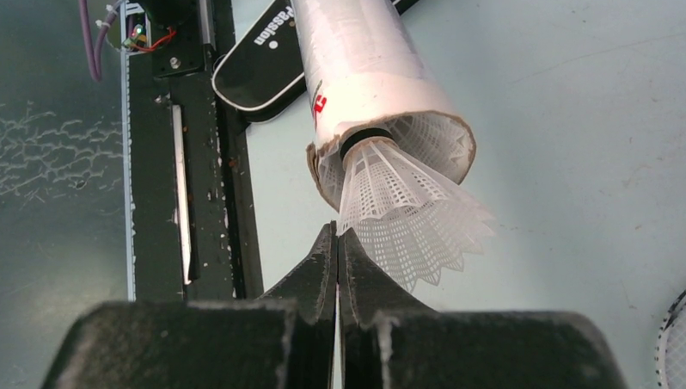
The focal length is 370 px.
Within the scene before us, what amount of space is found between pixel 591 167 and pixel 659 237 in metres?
0.103

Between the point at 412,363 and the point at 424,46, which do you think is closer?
the point at 412,363

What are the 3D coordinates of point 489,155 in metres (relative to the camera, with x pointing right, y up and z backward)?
(0.177, 0.047, -0.446)

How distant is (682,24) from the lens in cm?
46.8

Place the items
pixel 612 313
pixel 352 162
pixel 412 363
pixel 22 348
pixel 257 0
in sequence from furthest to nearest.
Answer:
1. pixel 257 0
2. pixel 22 348
3. pixel 612 313
4. pixel 352 162
5. pixel 412 363

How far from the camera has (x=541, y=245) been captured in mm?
417

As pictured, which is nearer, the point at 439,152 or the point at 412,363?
the point at 412,363

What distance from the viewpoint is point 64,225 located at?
461 millimetres

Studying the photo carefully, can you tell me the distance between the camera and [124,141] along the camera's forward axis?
1.582 ft

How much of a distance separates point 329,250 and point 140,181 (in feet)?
1.426

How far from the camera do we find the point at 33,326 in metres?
0.436

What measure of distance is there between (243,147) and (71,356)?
46.2 cm

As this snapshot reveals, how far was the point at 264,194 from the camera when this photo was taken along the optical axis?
1.492ft

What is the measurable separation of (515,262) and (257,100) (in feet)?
1.166

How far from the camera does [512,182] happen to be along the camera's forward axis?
0.436 metres

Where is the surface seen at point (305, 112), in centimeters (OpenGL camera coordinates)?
(-4.8, 10.6, -47.6)

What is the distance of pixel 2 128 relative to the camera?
501 mm

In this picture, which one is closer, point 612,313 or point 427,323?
point 427,323

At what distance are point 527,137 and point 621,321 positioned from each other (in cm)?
22.4

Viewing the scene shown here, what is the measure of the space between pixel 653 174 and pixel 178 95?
0.597m

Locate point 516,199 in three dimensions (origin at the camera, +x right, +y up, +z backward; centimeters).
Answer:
(20.2, -0.5, -43.1)

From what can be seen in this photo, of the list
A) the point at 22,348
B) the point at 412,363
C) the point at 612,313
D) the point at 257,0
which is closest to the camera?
the point at 412,363

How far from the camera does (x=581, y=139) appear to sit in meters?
0.442
